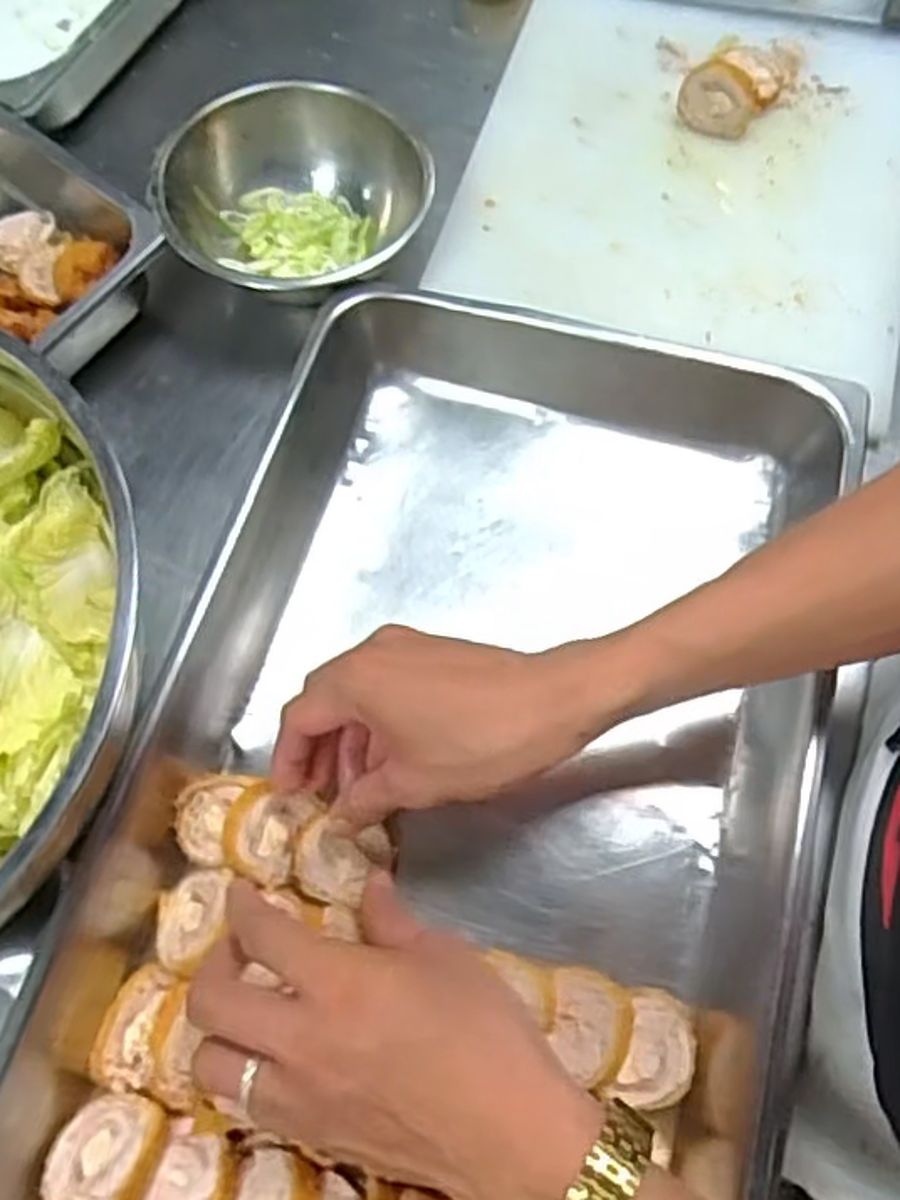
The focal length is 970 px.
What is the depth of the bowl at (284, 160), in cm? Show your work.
Edges: (151, 190), (434, 190)
Real span ~ 18.5 cm
Span in the image = 434 - 151 = 283 px
Distance from the camera = focal length * real span / span in the image = 970 * 18.5 / 283 = 63.4 cm
